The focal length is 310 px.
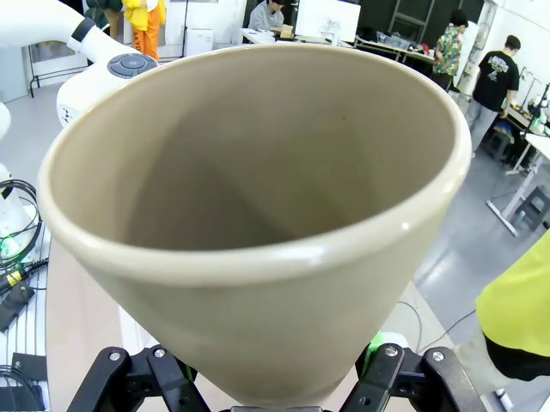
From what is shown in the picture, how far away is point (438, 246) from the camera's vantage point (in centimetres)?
206.3

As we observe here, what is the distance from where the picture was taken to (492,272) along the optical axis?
6.400ft

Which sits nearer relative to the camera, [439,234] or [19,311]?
[19,311]

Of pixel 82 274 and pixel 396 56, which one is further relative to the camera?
pixel 396 56

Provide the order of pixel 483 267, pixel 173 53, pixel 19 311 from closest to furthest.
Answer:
pixel 19 311
pixel 483 267
pixel 173 53

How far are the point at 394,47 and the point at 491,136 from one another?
1.932 metres

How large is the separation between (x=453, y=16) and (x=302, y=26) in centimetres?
174.3

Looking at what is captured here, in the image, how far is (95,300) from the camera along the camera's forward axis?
19.71 inches

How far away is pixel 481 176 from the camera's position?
3.038 m

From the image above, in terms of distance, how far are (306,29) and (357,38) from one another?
1.608 meters

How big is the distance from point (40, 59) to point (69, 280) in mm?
3922

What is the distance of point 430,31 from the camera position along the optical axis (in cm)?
436.7

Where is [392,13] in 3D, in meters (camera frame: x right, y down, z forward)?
(1.831, -3.230, 3.968)

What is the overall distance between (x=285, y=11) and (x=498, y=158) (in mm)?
3487

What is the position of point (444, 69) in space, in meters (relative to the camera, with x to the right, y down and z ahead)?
(1.861, -1.630, 2.842)

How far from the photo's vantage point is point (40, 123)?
2320 mm

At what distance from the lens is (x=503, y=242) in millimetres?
2235

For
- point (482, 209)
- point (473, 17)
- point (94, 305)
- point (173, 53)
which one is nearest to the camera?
point (94, 305)

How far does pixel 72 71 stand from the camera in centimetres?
304.5

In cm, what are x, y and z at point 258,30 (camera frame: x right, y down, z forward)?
(-21.6, -217.5, 318.9)

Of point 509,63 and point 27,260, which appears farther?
point 509,63

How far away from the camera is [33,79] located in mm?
2764

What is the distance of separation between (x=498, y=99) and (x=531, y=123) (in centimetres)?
124.0
